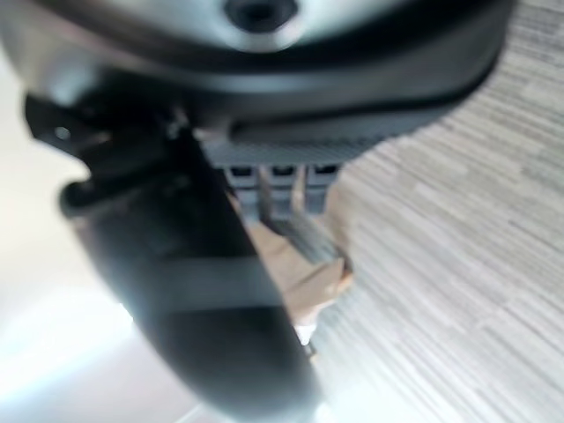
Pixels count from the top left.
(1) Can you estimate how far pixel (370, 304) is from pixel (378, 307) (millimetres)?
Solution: approx. 34 millimetres
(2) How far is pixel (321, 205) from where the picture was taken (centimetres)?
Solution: approx. 16.1 centimetres
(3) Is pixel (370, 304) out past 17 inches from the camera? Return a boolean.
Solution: true
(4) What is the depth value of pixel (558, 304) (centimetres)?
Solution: approx. 54.9 centimetres
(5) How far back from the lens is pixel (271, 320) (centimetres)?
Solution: approx. 6.3 centimetres
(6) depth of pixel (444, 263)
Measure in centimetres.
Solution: approx. 73.4 centimetres
